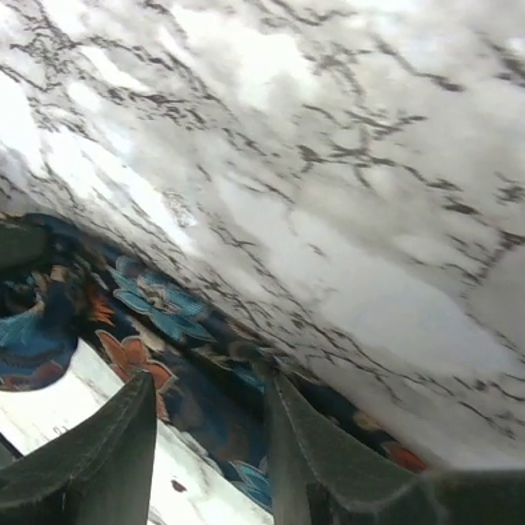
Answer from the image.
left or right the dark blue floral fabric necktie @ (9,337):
left
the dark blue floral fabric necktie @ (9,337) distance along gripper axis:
0.011 meters
